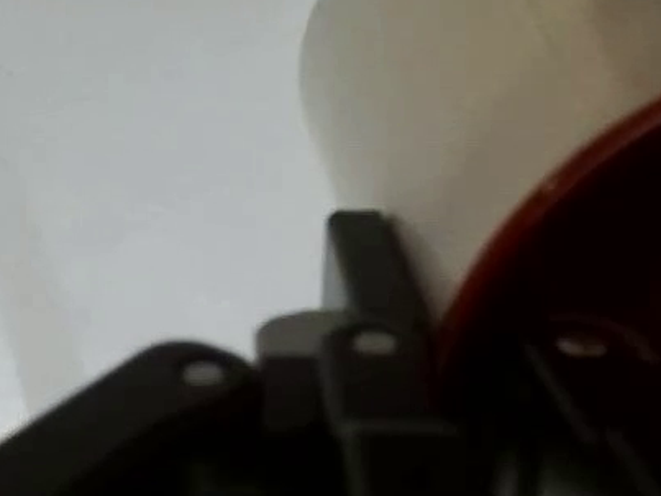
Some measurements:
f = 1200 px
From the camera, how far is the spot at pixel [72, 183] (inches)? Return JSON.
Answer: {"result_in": 10.9}
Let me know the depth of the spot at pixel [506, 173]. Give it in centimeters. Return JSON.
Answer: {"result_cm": 14.4}
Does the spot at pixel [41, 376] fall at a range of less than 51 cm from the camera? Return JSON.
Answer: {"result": true}
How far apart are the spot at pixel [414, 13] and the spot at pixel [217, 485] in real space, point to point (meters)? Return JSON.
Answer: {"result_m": 0.089}
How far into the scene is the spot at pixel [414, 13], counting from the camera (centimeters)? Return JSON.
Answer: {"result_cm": 18.2}
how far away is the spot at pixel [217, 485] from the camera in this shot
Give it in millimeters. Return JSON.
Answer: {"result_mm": 119}
